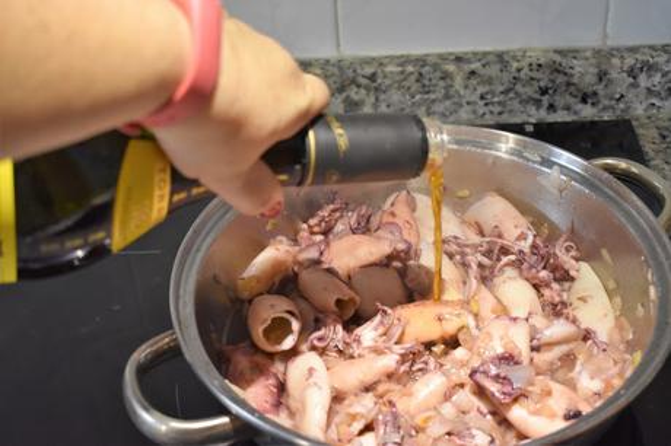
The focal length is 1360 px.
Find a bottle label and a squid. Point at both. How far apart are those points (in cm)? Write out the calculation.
Bottle label: pixel (140, 193), depth ≈ 72.9 cm
Squid: pixel (544, 408), depth ≈ 83.6 cm
Difference across the image ≈ 26.7 cm
Depth difference = 83.6 − 72.9 = 10.7 cm
Distance = √(difference across the image² + depth difference²) = √(26.7² + 10.7²) = 28.8 cm
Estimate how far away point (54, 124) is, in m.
0.621
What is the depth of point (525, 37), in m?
1.086
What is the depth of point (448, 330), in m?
0.915
